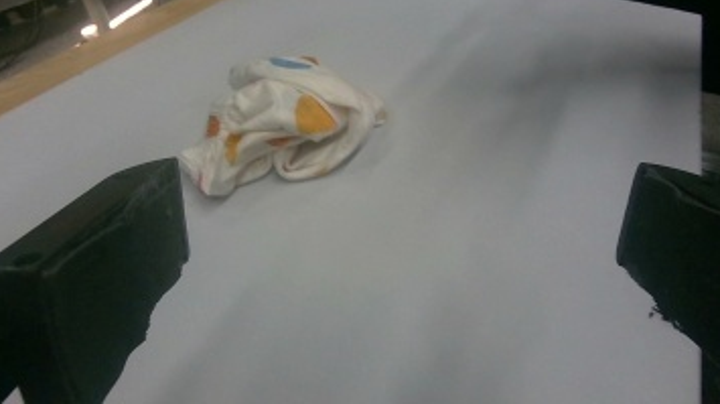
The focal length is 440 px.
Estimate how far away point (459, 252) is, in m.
0.25
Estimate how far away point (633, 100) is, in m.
0.36
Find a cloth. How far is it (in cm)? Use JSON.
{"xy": [278, 124], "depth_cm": 27.6}
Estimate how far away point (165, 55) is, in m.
0.43
